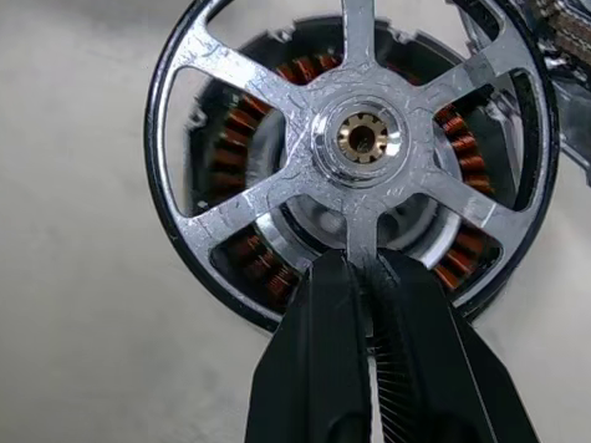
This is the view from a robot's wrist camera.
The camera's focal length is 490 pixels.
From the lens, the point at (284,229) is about 110 mm away.
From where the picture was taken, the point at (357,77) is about 92 mm away.
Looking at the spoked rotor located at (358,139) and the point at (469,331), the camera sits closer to the point at (469,331).
